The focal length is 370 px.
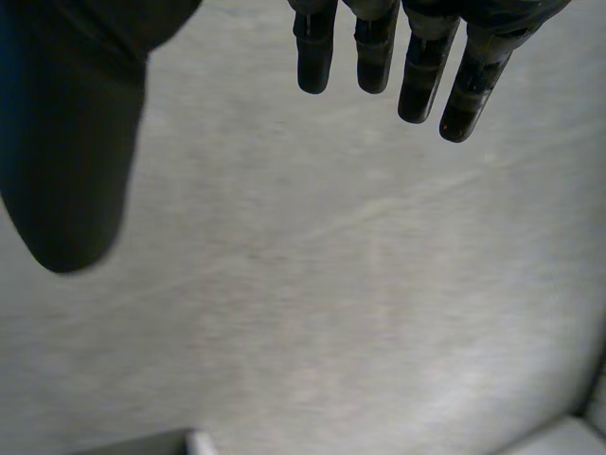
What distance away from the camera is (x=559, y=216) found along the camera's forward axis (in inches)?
44.41

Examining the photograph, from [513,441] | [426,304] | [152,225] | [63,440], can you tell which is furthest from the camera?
[513,441]

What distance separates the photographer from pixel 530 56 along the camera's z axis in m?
0.83

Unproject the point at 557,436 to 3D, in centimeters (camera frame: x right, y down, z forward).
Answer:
(124.1, 102.1, 178.2)

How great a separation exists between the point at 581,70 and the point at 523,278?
630 millimetres

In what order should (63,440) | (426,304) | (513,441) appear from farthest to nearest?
1. (513,441)
2. (426,304)
3. (63,440)

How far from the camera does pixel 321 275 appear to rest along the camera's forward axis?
89.6 centimetres

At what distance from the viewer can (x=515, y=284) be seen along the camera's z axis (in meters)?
1.21

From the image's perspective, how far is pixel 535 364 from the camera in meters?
1.52

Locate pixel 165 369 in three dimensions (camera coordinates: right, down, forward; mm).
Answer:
(-311, 335, 858)

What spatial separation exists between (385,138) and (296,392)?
74.1cm

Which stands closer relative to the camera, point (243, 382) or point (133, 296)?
point (133, 296)

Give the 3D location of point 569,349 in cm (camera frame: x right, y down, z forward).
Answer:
(114.2, 52.8, 156.4)

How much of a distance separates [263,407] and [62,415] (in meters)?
0.49

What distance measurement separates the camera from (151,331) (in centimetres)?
80.1

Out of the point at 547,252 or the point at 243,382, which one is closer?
the point at 243,382

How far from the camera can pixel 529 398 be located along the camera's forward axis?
164.5 cm

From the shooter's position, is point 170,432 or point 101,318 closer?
point 101,318

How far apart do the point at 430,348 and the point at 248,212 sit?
80.5 cm

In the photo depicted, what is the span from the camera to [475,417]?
1.54m

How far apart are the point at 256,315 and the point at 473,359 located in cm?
89.3

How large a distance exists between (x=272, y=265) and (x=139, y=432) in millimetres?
551

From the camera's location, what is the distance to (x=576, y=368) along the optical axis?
1.67m
